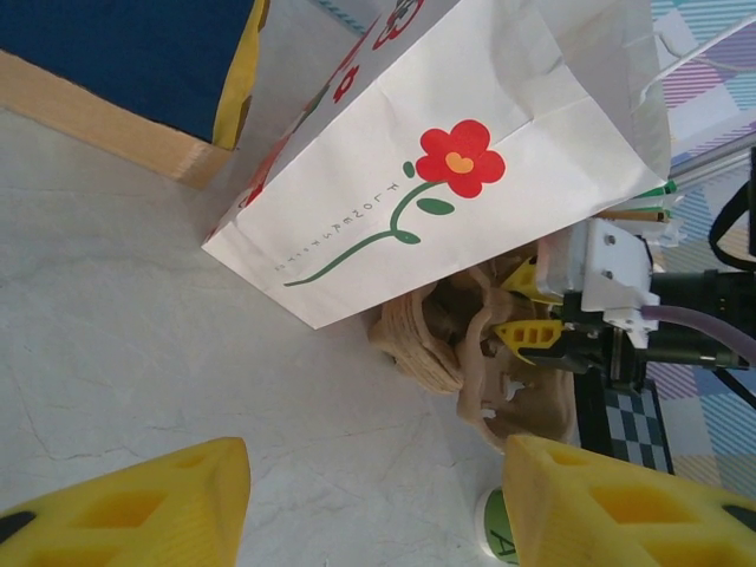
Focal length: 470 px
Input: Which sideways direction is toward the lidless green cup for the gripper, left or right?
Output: Right
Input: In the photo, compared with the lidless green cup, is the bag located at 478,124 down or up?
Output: Up
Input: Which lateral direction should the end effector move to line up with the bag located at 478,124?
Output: Right
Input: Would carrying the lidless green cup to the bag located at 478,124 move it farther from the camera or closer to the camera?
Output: Closer
